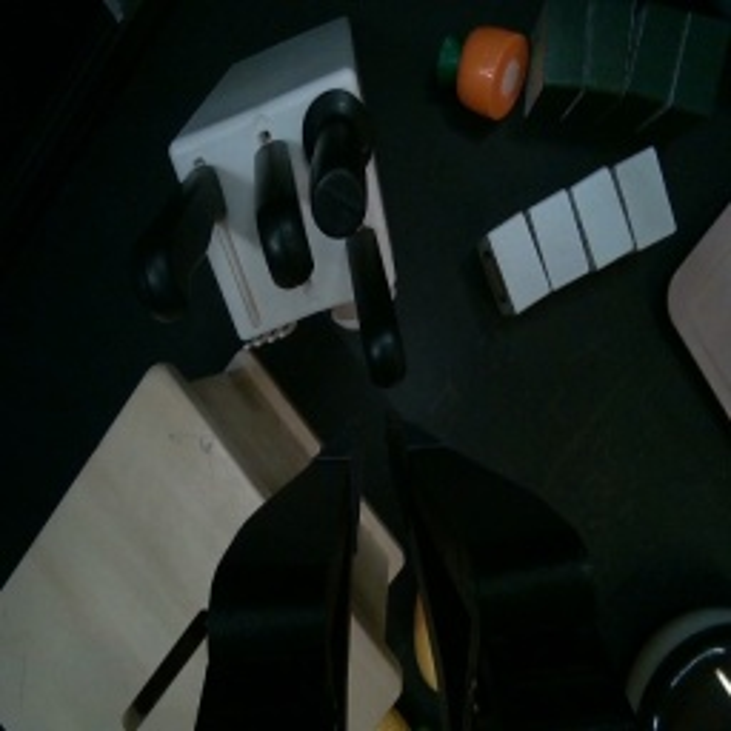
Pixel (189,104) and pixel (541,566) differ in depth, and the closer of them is pixel (541,566).
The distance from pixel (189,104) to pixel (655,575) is 37.5 centimetres.
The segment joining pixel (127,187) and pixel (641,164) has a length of 31.3 centimetres.
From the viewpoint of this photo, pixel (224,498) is 18.7 centimetres away.
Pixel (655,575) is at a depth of 27.9 centimetres.
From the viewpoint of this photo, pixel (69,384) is 31.2 centimetres away.
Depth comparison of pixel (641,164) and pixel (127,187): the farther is pixel (127,187).
